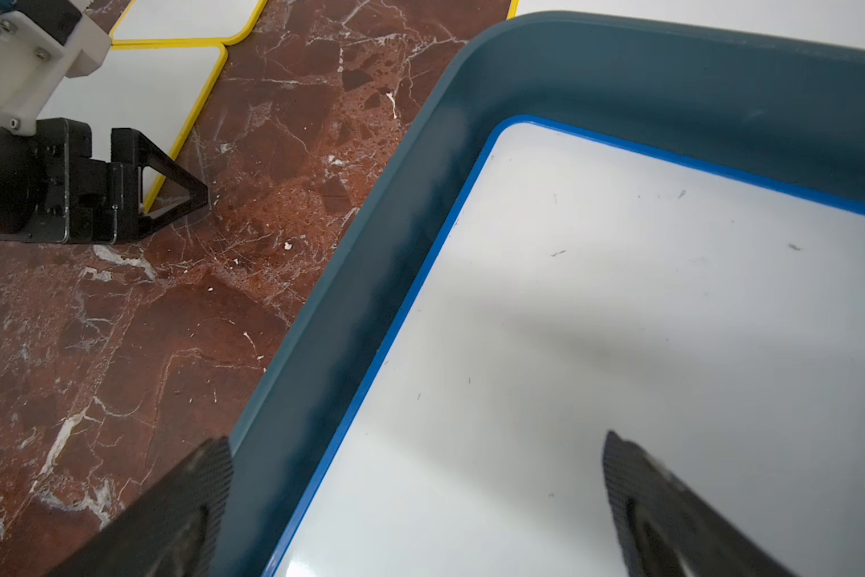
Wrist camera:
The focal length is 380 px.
Q: Before grasping the storage box seen at (648, 72), what lateral and vertical alignment move is needed?
a: right 12.0 cm; down 7.0 cm b: right 12.0 cm; up 7.0 cm c: left 12.0 cm; down 7.0 cm d: left 12.0 cm; up 7.0 cm
A: b
Q: The blue-rimmed whiteboard seen at (648, 337), left or right of the fingertips, and how much?
a: right 10.9 cm b: left 10.9 cm
A: a
Q: How far away does the storage box seen at (648, 72) sit from the point where this was shot?
a: 20.0 cm b: 13.2 cm
A: a
Q: What's the distance from my viewpoint to the blue-rimmed whiteboard seen at (648, 337)?
a: 8.3 cm b: 18.1 cm c: 3.8 cm
A: b
